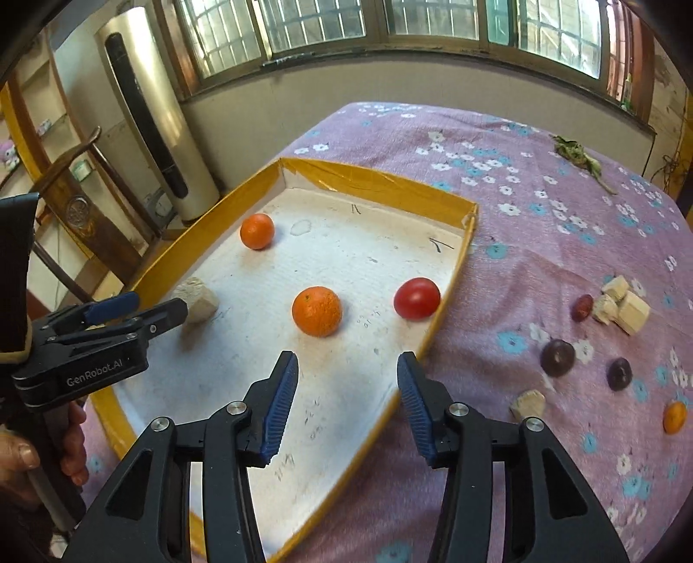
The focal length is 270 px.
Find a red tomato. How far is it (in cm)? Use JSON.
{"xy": [417, 299], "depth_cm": 17.1}
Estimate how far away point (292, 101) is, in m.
1.130
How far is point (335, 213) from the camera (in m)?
0.266
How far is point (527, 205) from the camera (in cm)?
24.5
